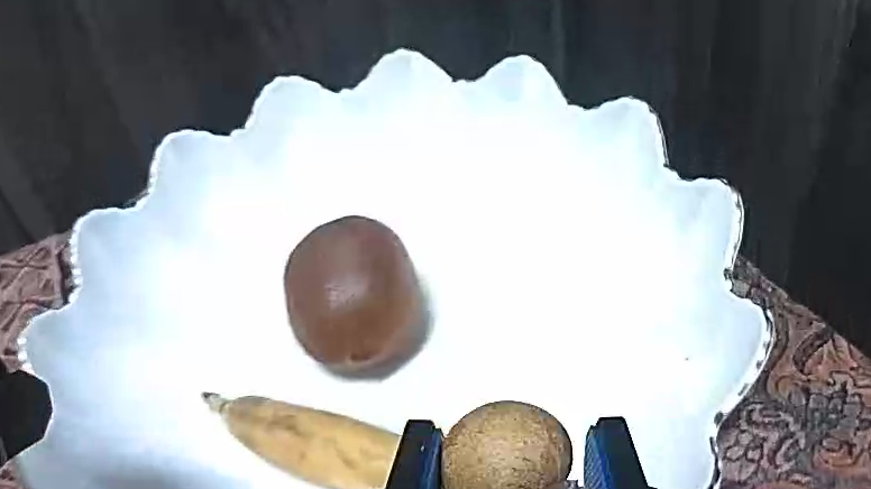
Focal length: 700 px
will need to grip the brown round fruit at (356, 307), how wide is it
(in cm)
5.4 cm.
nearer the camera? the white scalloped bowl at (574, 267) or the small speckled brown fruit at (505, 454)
The small speckled brown fruit.
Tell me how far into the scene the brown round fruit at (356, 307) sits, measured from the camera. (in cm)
26.0 cm.
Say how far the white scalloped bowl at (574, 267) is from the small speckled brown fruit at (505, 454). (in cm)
19.4 cm.
